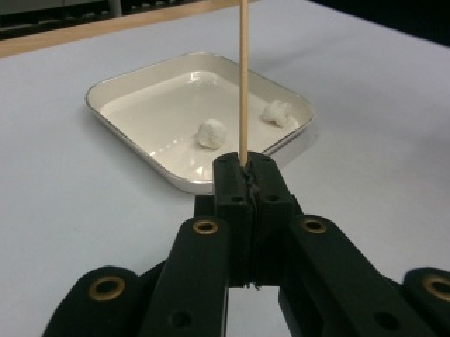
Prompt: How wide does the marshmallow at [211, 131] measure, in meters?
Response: 0.020 meters

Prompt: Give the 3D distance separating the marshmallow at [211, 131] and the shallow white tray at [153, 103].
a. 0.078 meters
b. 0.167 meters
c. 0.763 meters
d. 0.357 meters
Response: a. 0.078 meters

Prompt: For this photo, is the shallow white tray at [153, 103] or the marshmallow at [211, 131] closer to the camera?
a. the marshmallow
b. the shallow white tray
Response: a. the marshmallow

